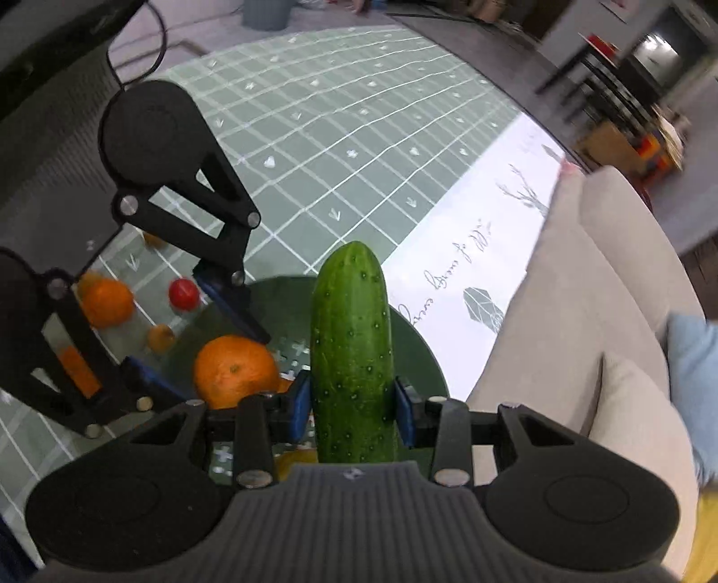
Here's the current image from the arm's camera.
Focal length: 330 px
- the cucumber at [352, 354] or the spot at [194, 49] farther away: The spot at [194, 49].
